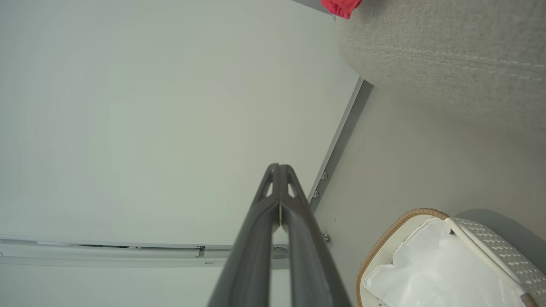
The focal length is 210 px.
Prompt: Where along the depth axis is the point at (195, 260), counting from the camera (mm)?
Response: approx. 899 mm

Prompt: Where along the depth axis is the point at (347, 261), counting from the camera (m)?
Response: approx. 0.735 m

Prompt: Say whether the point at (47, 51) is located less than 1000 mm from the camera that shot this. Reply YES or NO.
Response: YES

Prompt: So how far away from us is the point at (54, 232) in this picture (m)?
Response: approx. 0.741 m

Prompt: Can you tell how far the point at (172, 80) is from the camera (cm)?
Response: approx. 58.6 cm

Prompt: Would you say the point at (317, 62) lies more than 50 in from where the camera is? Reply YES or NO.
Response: NO

